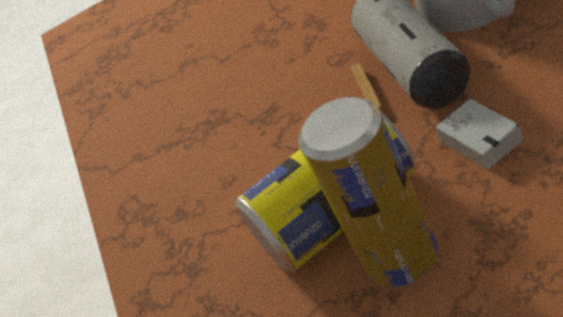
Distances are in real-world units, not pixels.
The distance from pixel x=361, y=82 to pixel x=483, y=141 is 0.149 meters.
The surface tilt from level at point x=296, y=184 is 21 degrees.
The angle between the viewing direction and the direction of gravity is 51 degrees.
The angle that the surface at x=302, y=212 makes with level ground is 54 degrees.
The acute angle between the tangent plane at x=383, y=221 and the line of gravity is 0 degrees.
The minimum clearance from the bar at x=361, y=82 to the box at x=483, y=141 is 0.066 meters.
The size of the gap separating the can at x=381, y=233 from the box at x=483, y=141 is 0.067 meters.
